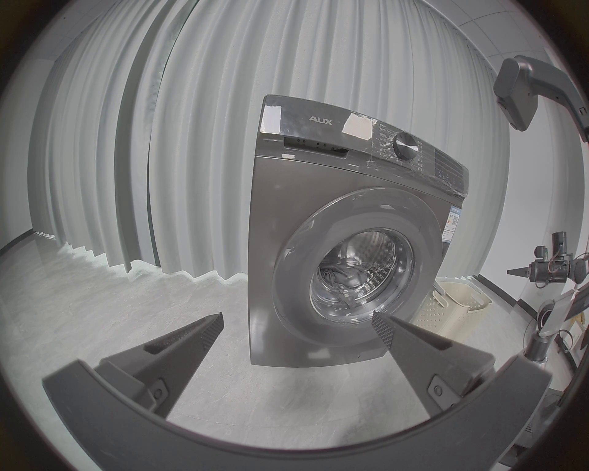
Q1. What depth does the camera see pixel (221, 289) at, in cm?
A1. Looks like 92.4 cm.

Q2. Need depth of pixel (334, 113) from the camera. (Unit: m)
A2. Somewhere near 0.253 m.

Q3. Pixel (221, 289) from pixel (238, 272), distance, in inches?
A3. That's roughly 6.8 in.

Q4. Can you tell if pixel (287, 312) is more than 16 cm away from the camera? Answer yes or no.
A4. Yes.

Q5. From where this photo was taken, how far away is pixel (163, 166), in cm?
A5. It's 70.7 cm away.

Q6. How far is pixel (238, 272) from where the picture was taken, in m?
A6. 1.061 m, roughly.

